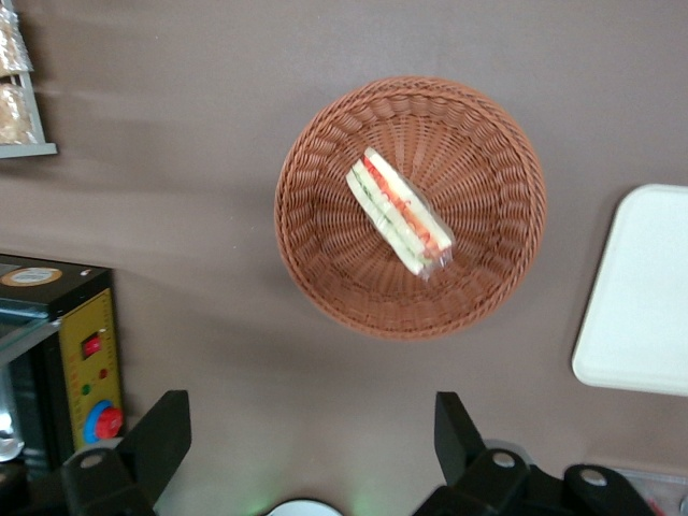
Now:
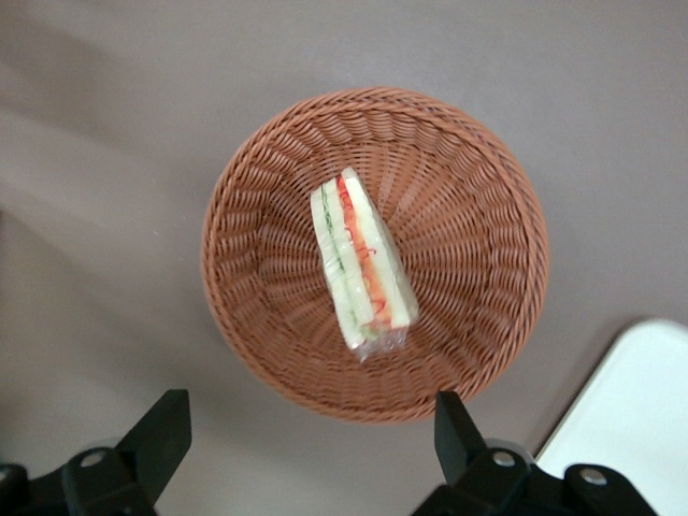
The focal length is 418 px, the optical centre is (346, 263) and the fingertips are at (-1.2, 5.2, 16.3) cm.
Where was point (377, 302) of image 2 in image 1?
[424, 236]
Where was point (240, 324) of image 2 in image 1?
[323, 292]
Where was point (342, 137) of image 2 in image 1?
[355, 126]
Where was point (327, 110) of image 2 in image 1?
[341, 111]
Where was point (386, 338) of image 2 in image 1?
[438, 258]
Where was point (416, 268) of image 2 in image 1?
[442, 206]
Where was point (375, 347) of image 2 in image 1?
[433, 267]
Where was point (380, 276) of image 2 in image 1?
[419, 218]
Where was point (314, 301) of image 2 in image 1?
[372, 258]
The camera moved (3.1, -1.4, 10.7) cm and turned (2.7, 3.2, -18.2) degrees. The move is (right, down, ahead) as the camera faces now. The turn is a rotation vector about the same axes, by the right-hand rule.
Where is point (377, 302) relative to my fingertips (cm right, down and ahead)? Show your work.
Match in image 1: (424, 236)
Lens distortion: small
Corrected for the turn = (424, 236) rotated by (-2.7, -3.2, 18.2) degrees = (402, 277)
Shift in x = 402 - 377 = 25 px
Pixels from centre = 402 - 346 = 56 px
Depth = (focal length × move right - pixels from centre × move ahead) / shift = (418 × 3.1 - 56 × 10.7) / 25 = (1295.8 - 599.2) / 25 = 696.6 / 25 = 27.9 cm
Right of the camera = (x - centre x) × depth / focal length = (377 - 346) × 27.9 / 418 = 2.1 cm
Down from the camera = (y - centre y) × depth / focal length = (302 - 263) × 27.9 / 418 = 2.6 cm
Offset = (right, down, depth) - fingertips = (2.1, 2.6, 27.9) - (-1.2, 5.2, 16.3) = (3.3, -2.6, 11.6) cm
Would the fingertips close on that exact spot? no
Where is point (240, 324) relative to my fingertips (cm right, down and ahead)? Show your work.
Match in image 1: (323, 292)
Lens distortion: small
Corrected for the turn = (323, 292) rotated by (-2.7, -3.2, 18.2) degrees = (289, 299)
Shift in x = 289 - 240 = 49 px
Pixels from centre = 289 - 346 = -57 px
Depth = (focal length × move right - pixels from centre × move ahead) / shift = (418 × 3.1 - (-57) × 10.7) / 49 = (1295.8 - (-609.9)) / 49 = 1905.7 / 49 = 38.9 cm
Right of the camera = (x - centre x) × depth / focal length = (240 - 346) × 38.9 / 418 = -9.9 cm
Down from the camera = (y - centre y) × depth / focal length = (324 - 263) × 38.9 / 418 = 5.7 cm
Offset = (right, down, depth) - fingertips = (-9.9, 5.7, 38.9) - (-1.2, 5.2, 16.3) = (-8.7, 0.5, 22.6) cm
Would the fingertips close on that exact spot? no
